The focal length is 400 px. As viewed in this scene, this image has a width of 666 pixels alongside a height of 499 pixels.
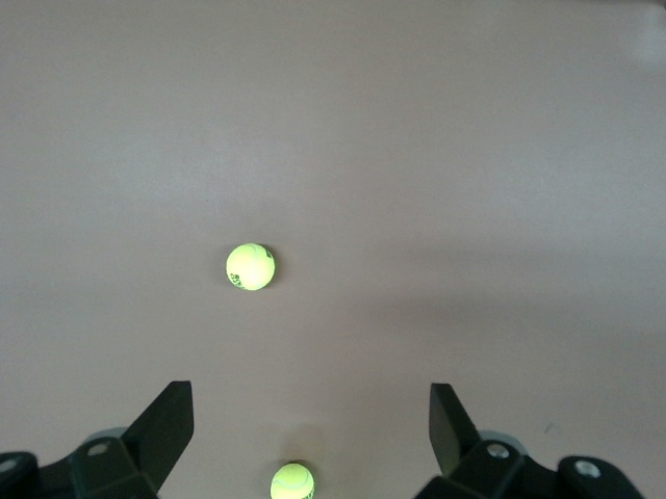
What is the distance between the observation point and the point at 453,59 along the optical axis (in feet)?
1.920

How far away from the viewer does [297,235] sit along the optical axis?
613 mm

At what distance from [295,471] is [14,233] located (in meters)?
0.564

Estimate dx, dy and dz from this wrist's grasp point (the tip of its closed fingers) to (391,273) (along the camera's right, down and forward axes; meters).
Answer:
(0.096, -0.032, 0.457)

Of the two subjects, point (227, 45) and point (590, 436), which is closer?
point (227, 45)

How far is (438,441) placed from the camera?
136 millimetres

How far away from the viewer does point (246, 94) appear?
58.8 centimetres

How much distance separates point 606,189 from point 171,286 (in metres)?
0.683

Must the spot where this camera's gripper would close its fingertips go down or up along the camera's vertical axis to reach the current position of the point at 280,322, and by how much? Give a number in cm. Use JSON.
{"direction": "down", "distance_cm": 4.5}

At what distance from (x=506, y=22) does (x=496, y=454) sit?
64.8cm

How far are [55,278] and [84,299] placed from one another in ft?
0.179

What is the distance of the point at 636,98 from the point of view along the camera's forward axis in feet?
1.952

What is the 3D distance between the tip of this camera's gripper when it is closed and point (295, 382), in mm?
499

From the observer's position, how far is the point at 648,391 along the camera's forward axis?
0.648m

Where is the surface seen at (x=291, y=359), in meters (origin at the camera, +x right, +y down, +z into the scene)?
(-0.070, 0.166, 0.635)

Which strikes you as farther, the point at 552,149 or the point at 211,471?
the point at 211,471

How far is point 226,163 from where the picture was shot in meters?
0.599

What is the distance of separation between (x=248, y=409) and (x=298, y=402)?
0.081 m

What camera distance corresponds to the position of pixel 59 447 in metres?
0.648

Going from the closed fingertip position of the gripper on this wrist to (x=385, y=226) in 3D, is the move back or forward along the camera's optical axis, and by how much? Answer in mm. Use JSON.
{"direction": "forward", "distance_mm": 448}

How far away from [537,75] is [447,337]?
415mm

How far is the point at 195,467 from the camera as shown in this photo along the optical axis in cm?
65.6

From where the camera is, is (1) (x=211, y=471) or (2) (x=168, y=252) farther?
(1) (x=211, y=471)

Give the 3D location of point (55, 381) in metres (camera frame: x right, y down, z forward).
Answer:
(-0.446, 0.202, 0.635)

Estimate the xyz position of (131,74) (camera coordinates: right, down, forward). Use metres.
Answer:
(-0.298, -0.262, 0.582)
